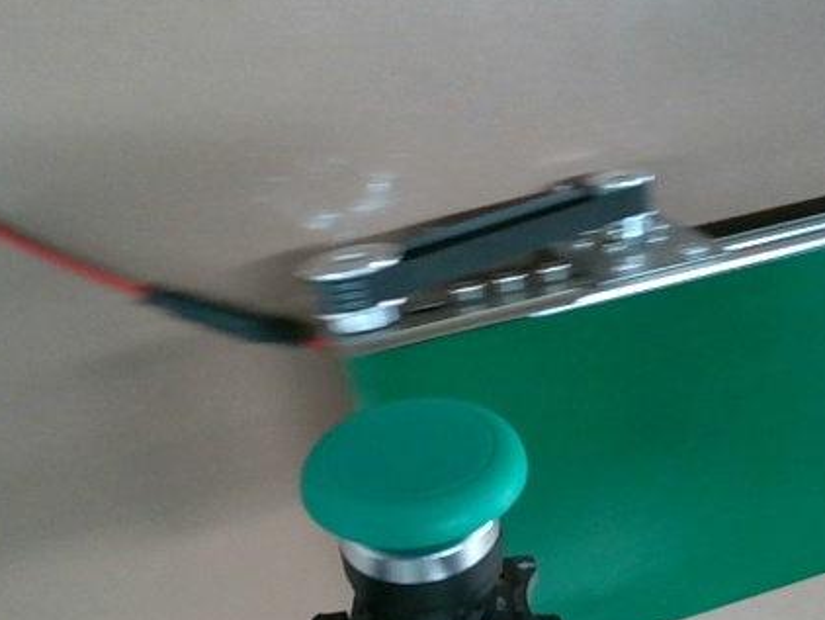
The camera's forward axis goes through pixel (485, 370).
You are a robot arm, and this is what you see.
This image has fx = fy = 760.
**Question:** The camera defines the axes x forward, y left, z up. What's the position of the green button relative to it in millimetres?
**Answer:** (125, 11, -16)

